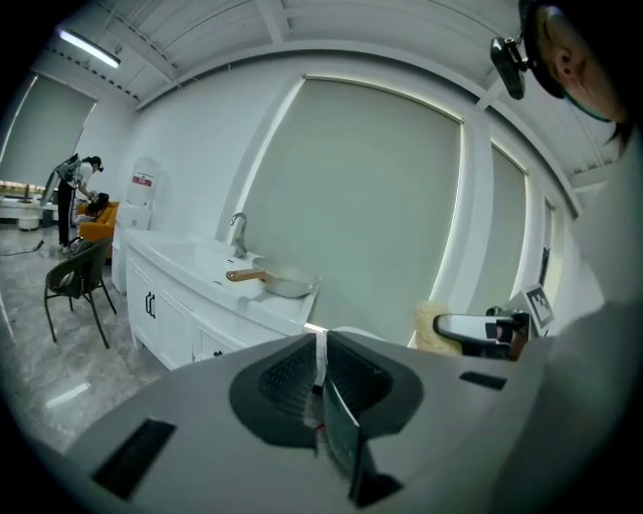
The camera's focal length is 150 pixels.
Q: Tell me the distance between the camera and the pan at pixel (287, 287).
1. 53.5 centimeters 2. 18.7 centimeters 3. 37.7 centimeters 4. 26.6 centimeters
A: 1.
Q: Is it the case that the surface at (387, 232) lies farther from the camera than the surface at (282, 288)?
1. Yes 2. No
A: 1.
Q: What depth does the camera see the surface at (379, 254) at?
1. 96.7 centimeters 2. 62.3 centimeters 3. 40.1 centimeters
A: 1.
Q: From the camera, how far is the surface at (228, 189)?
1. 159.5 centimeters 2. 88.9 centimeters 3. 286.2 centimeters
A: 2.
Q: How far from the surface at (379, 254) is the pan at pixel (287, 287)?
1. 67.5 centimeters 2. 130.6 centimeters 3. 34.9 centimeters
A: 1.
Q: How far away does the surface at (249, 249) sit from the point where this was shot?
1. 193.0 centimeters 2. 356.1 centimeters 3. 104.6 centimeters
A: 3.
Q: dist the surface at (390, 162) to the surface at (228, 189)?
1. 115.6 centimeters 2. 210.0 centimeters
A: 1.
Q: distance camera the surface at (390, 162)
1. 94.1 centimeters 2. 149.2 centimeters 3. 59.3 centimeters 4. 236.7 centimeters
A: 1.
